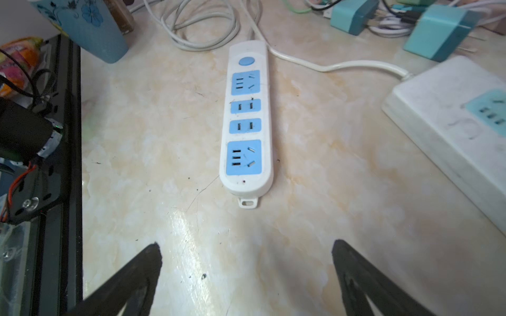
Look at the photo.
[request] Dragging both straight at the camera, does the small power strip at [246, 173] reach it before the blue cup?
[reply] Yes
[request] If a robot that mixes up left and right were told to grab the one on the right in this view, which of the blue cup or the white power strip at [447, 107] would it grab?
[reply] The blue cup
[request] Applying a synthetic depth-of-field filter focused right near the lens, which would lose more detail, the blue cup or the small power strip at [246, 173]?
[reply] The blue cup
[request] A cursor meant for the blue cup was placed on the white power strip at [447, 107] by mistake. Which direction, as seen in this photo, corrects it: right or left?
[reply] Left
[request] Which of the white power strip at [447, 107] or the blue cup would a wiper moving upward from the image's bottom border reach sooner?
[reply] The white power strip
